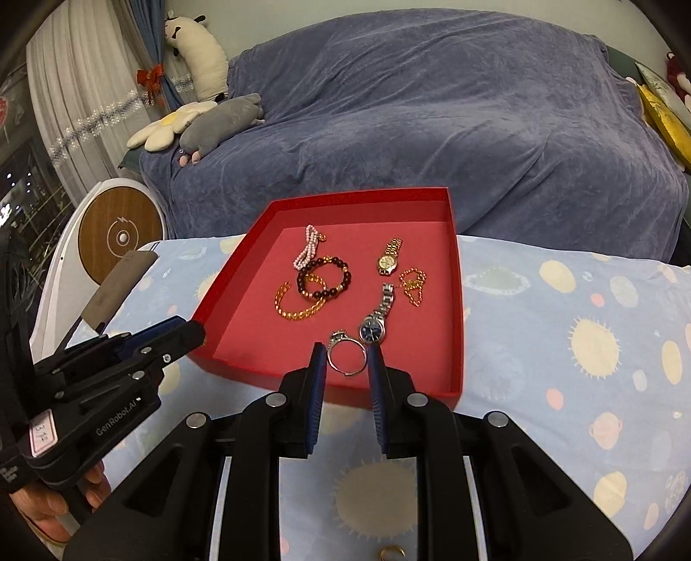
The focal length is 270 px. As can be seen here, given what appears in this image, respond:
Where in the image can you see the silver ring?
(346, 357)

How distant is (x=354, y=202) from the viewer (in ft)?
1.08

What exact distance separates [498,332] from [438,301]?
0.213 feet

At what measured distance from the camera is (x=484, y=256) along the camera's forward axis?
26.6 cm

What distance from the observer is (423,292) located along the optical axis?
252mm

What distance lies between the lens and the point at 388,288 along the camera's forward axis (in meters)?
0.24

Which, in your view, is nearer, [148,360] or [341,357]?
[148,360]

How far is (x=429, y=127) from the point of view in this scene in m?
0.60

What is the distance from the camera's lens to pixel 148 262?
42.6 centimetres

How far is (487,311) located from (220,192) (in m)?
0.96

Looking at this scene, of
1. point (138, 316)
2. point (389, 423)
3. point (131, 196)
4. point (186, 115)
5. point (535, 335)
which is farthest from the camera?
point (186, 115)

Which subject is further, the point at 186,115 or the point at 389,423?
the point at 186,115

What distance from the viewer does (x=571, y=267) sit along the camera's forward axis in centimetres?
22.7

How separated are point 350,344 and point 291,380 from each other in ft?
0.47

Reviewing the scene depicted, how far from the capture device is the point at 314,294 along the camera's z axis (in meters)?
0.26

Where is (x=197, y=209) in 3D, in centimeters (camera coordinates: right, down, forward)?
(-61.8, -29.5, 96.0)

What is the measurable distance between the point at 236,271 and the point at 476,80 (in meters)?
1.02

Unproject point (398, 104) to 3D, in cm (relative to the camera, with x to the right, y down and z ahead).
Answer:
(18.8, -62.3, 78.1)
